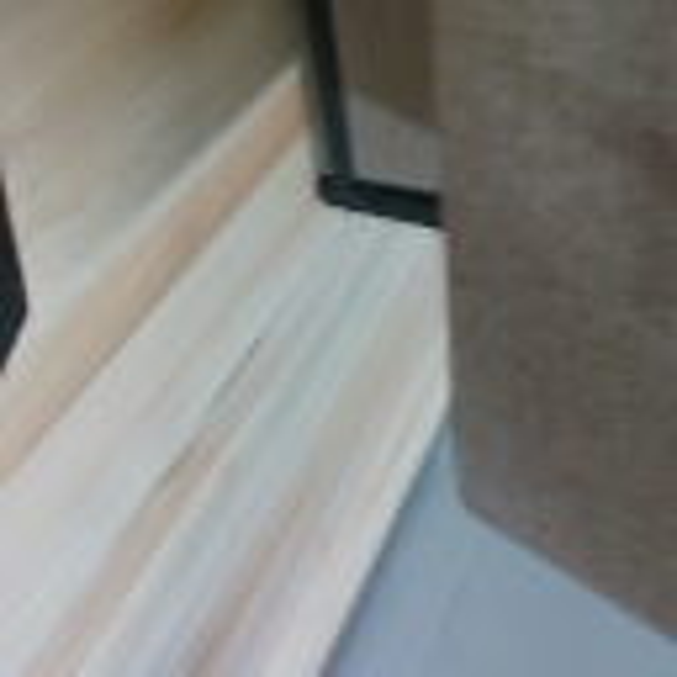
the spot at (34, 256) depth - 32 cm
